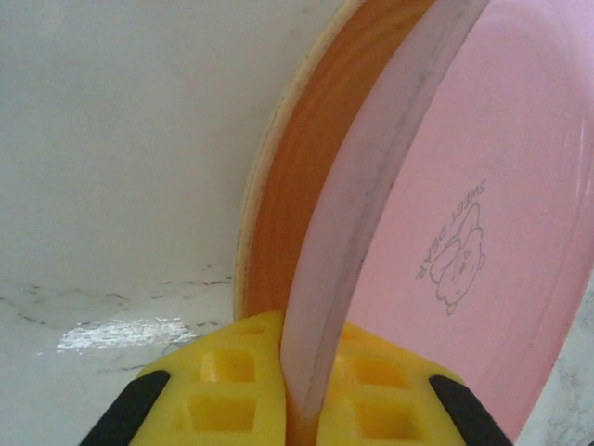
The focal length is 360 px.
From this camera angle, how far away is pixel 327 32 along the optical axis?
0.340ft

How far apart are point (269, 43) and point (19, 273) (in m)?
0.09

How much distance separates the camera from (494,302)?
0.521 feet

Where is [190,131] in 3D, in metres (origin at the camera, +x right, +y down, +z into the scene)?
(-0.027, -0.023, 0.095)

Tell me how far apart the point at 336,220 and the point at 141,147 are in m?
0.06

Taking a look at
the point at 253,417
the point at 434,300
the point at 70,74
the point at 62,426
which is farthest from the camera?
the point at 434,300

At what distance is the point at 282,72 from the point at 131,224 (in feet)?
0.19

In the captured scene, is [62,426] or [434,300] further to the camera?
[434,300]

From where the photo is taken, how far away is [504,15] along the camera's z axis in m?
0.10

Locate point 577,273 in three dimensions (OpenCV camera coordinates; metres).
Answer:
(0.142, 0.026, 0.181)

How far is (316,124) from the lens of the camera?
0.11 m

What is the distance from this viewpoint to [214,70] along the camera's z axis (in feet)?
0.31

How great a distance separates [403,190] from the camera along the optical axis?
107mm

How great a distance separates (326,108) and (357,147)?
0.05 m

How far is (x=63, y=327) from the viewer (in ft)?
0.30

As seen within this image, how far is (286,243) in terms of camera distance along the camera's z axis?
0.11 m

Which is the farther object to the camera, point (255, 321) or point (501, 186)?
point (501, 186)

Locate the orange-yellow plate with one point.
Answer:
(302, 168)
